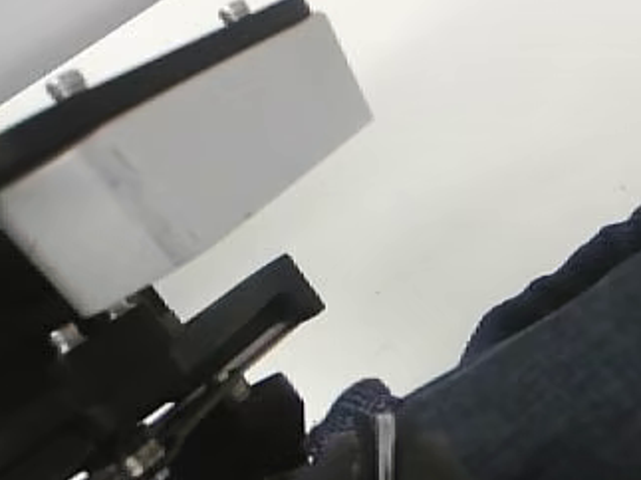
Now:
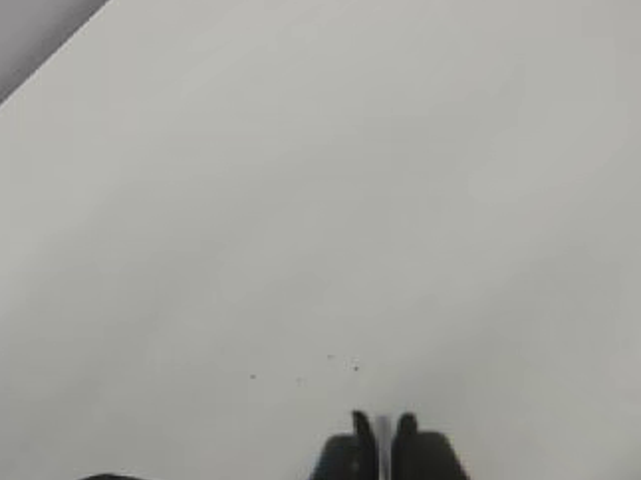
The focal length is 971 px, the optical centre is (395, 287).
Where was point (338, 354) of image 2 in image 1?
out of view
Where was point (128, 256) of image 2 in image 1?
[442, 70]
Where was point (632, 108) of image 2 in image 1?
out of view
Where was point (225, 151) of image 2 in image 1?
out of view
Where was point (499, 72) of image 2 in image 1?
out of view
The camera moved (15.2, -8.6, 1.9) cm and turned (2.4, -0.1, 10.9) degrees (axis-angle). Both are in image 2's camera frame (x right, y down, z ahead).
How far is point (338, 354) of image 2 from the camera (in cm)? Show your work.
Same point in image 1: out of view, so can't triangulate
Depth ≈ 41.5 cm
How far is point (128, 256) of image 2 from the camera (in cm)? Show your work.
Same point in image 1: (442, 70)
Lens distortion: small
Corrected for the turn = (442, 70) rotated by (-2.4, 0.1, -10.9) degrees = (406, 107)
Disparity in x = 406 - 128 = 278 px
Pixels from centre = 406 - 395 = 11 px
Depth = (focal length · move right - pixels from centre · move ahead) / disparity = (971 · 15.2 - 11 · 1.9) / 278 = (14759.2 - 20.9) / 278 = 14738.3 / 278 = 53.0 cm
